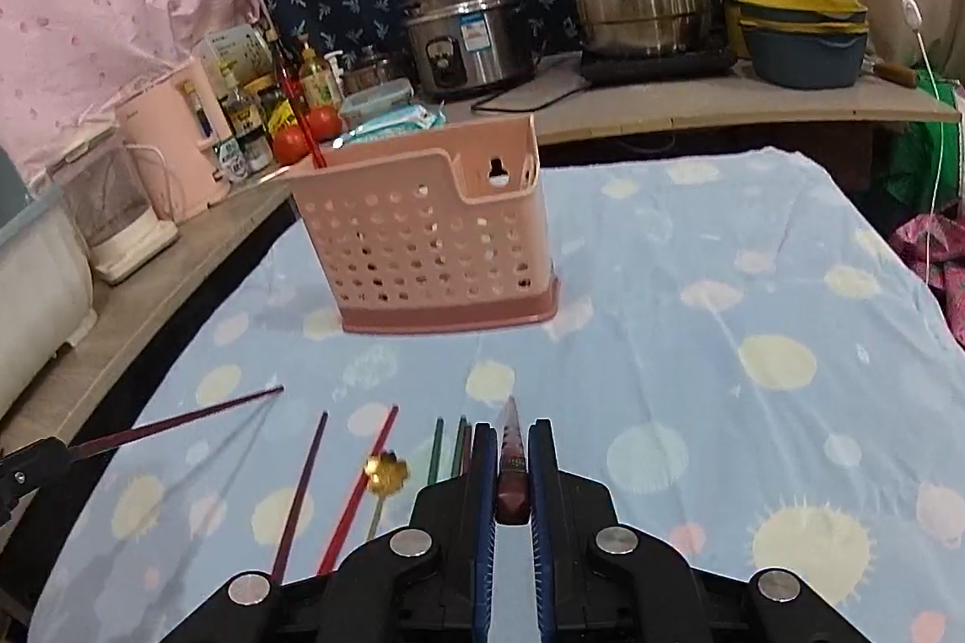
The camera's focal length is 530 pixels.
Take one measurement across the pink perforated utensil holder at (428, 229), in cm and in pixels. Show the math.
Actual span ≈ 15.9 cm
Edge pixels: (409, 135), (438, 332)
Span in the image = √((438 − 409)² + (332 − 135)²) = 199 px
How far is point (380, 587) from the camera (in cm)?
6.1
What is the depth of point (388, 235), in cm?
37.5
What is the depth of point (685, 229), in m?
0.47
